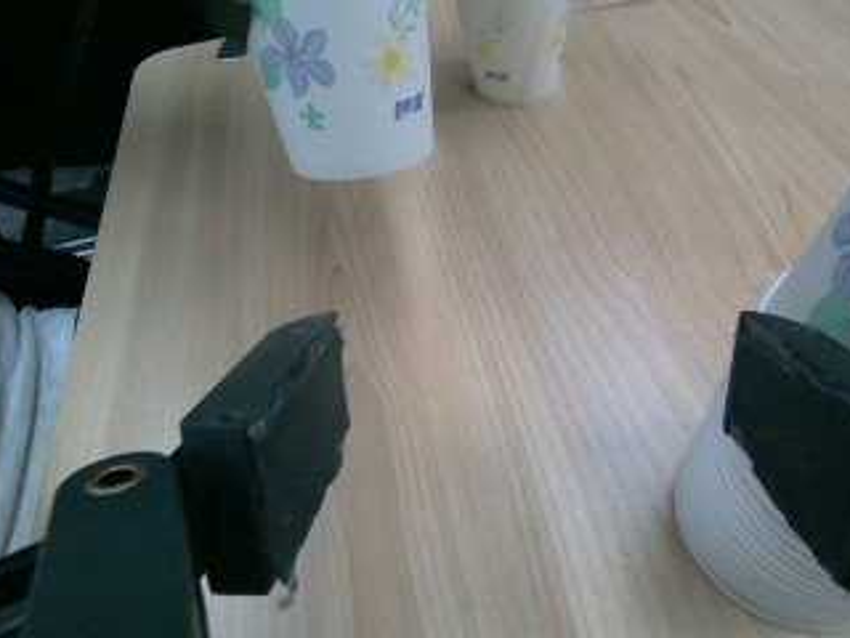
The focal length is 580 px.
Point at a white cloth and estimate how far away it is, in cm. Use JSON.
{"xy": [1, 349], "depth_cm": 25.3}
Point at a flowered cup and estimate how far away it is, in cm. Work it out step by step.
Location: (341, 49)
Endpoints: (264, 90), (428, 90)
Size in the image = 428 - 264 = 164 px
Real size ~ 5.3 cm
Depth = focal length * real size / size in the image = 580 * 5.3 / 164 = 18.7 cm
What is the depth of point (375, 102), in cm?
18.5
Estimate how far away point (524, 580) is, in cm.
19.1
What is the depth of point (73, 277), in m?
0.299
